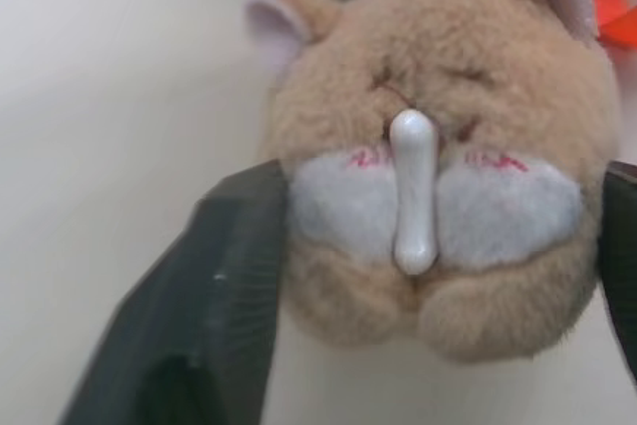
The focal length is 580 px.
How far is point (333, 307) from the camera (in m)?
0.095
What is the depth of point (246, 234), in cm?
7.6
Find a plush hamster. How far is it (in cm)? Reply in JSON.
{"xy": [443, 126], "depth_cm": 9.1}
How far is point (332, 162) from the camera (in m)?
0.095
